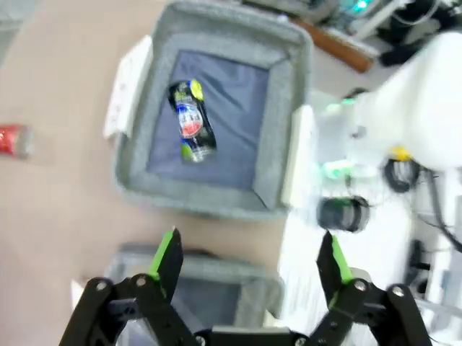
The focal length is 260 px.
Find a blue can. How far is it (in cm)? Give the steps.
Pixel: (192, 120)
Endpoints: (179, 124), (207, 117)
Size in pixels = √((207 − 179)² + (124 − 117)²) = 29 px
Actual size ≈ 3.9 cm
Distance = focal length × actual size ÷ size in pixels = 260 × 3.9 ÷ 29 = 35.0 cm
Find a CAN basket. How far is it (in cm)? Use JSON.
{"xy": [287, 122], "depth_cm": 38.0}
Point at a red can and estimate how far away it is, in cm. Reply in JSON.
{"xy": [12, 140], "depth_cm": 28.6}
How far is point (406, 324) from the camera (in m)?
0.07
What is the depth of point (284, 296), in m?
0.31
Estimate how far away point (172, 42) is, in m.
0.38
